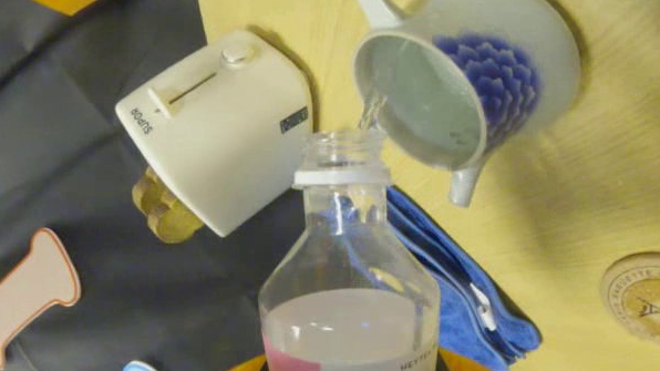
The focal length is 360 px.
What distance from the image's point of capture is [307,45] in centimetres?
28.2

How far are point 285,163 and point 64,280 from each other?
369mm

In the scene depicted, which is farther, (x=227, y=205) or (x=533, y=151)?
(x=227, y=205)

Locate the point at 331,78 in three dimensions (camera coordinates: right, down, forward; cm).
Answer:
(0.1, -10.5, 29.2)

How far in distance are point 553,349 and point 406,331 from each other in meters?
0.34

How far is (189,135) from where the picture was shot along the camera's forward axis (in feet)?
0.86

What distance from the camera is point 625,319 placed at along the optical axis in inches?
7.29

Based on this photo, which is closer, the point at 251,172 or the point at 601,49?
the point at 601,49

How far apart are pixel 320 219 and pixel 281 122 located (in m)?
0.22

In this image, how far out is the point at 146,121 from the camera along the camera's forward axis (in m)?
0.25

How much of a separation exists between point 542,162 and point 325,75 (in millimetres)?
196

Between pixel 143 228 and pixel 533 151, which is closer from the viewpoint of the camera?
pixel 533 151

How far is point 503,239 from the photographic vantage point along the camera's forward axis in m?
0.26

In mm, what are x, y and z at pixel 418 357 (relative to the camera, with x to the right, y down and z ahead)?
(27, 60, 94)

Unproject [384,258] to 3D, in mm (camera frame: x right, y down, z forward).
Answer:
(17, 25, 104)

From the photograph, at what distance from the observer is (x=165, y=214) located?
0.31 metres

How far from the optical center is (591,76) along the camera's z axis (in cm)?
12.5

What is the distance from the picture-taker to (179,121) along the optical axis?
260mm

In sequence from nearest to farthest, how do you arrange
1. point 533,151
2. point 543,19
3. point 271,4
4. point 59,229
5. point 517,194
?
point 543,19
point 533,151
point 517,194
point 271,4
point 59,229

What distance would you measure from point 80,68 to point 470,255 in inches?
21.29

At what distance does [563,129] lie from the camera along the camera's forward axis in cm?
15.7

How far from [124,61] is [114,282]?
1.111 ft

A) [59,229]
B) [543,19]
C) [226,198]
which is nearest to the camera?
[543,19]
